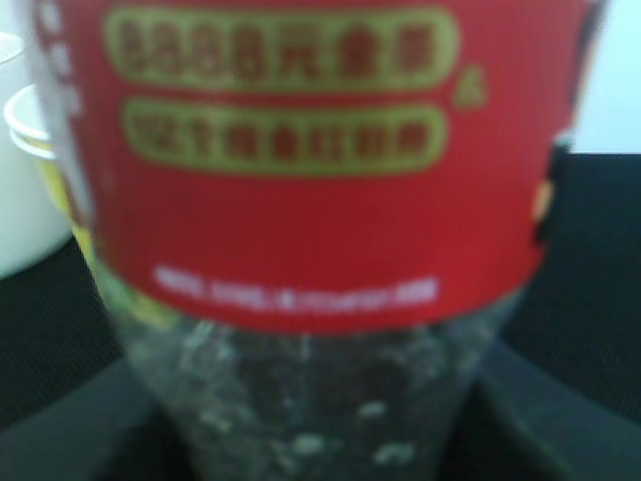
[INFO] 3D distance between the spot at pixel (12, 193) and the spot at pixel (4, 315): 5 cm
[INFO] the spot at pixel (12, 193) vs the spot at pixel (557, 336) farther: the spot at pixel (12, 193)
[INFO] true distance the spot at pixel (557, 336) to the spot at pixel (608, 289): 3 cm
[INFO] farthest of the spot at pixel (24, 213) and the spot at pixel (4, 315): the spot at pixel (24, 213)
